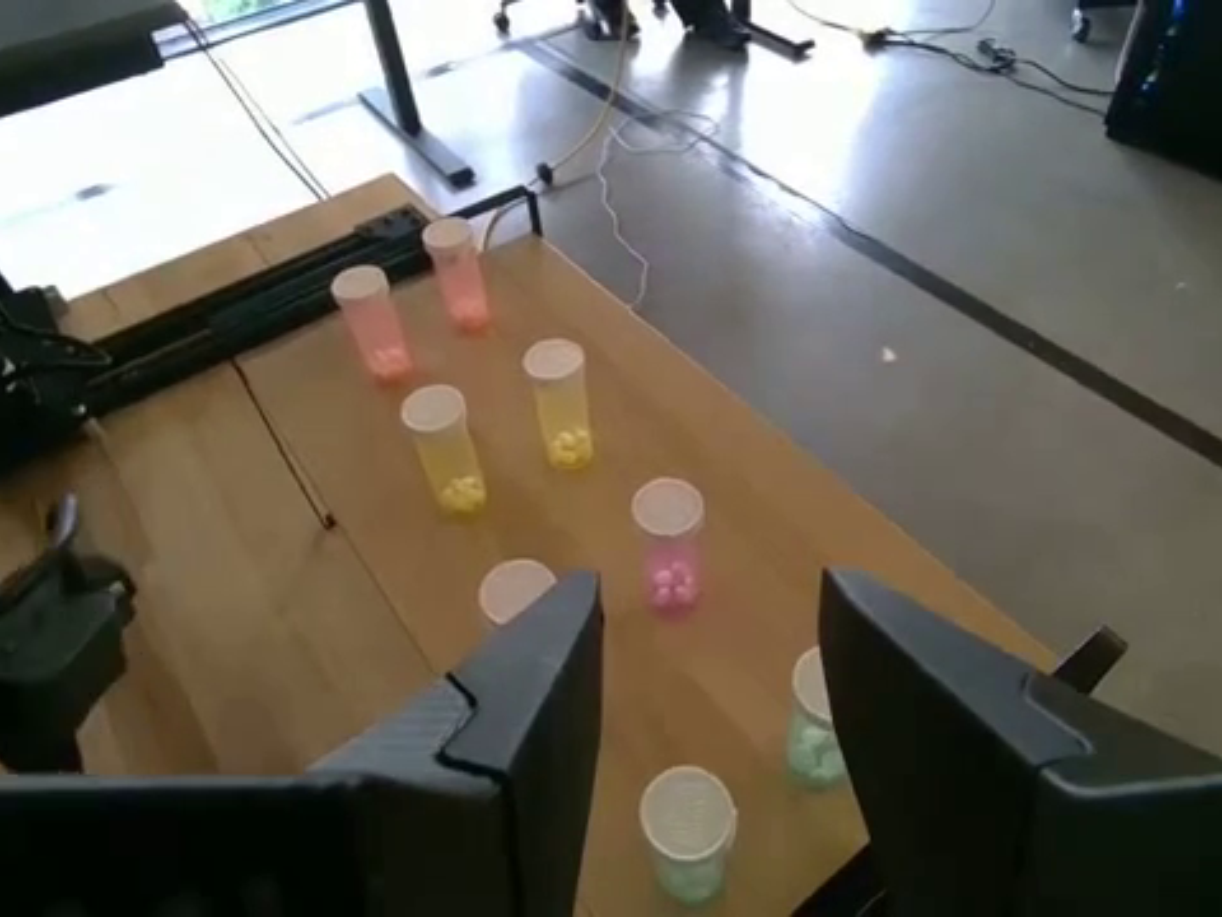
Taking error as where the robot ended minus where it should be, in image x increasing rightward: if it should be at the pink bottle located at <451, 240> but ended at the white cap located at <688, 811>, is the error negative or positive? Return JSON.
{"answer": "positive"}
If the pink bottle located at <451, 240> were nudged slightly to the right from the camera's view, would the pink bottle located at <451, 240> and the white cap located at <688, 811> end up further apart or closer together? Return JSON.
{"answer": "closer together"}
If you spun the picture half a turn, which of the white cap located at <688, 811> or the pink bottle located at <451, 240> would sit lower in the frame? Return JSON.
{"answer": "the pink bottle"}
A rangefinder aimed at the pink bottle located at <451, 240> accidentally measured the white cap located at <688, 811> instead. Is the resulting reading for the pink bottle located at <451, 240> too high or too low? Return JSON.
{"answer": "too low"}
